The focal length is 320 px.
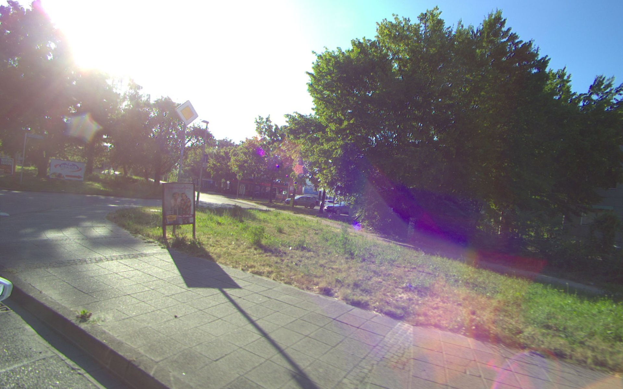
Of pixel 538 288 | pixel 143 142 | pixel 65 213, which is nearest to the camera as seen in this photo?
pixel 538 288

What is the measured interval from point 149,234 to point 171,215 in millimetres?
853

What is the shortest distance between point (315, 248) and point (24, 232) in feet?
21.2

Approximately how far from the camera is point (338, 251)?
8.08 m

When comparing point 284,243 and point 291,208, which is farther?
point 291,208

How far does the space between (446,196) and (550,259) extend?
20.8ft

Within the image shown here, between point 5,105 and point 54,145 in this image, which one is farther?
point 54,145

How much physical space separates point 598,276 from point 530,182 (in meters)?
9.70

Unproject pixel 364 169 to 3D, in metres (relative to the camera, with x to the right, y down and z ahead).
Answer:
(2.13, -1.35, 13.20)

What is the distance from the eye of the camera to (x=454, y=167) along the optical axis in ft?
44.9

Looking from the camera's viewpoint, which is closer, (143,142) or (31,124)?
(31,124)

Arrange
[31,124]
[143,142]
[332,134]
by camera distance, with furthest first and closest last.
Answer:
[143,142] → [31,124] → [332,134]

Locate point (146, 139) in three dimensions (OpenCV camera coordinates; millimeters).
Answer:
(-16543, -6054, 31770)

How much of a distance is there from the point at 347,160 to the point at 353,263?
24.2 ft

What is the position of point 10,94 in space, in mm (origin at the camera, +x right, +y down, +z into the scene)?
(-21151, -7301, 22422)

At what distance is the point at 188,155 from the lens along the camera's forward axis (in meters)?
33.5

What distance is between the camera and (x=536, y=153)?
53.0ft

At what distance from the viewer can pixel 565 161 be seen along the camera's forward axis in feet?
65.3

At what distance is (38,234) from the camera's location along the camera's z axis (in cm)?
684

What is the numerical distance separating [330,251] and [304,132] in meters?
11.9

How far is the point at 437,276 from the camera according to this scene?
21.8 feet

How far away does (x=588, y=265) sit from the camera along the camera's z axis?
9476mm

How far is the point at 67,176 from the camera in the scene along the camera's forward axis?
71.7ft
